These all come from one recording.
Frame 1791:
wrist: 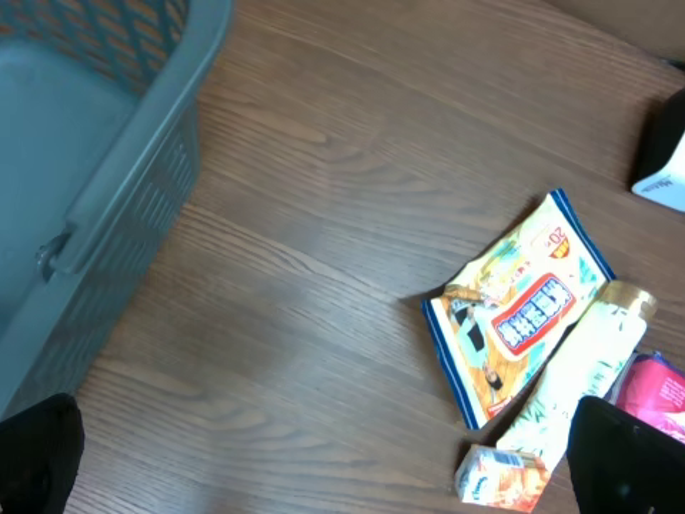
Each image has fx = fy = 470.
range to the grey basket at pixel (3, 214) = 400 mm
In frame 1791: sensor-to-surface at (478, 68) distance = 515 mm
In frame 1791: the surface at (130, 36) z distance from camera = 316 mm
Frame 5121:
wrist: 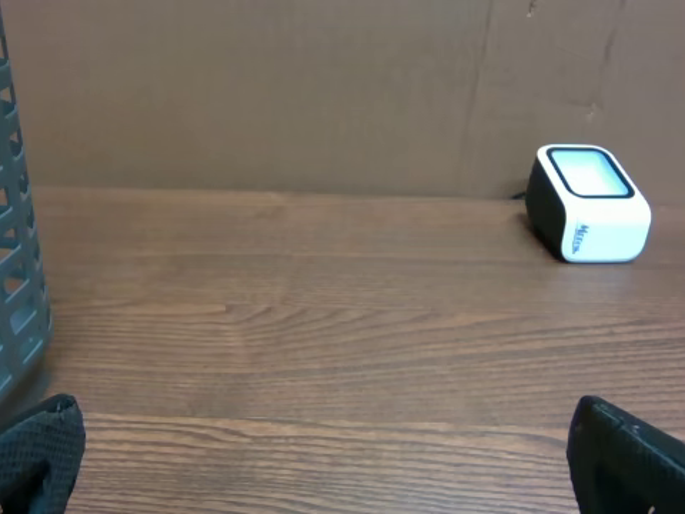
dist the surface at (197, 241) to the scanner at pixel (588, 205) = 399 mm
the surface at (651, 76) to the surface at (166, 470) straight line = 640 mm
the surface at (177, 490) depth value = 250 mm
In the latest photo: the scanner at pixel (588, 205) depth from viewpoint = 464 mm
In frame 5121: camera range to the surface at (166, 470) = 261 mm
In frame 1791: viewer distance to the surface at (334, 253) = 472 mm
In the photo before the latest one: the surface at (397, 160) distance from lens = 491 mm
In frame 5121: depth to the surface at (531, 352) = 366 mm
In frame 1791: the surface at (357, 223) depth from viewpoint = 478 mm
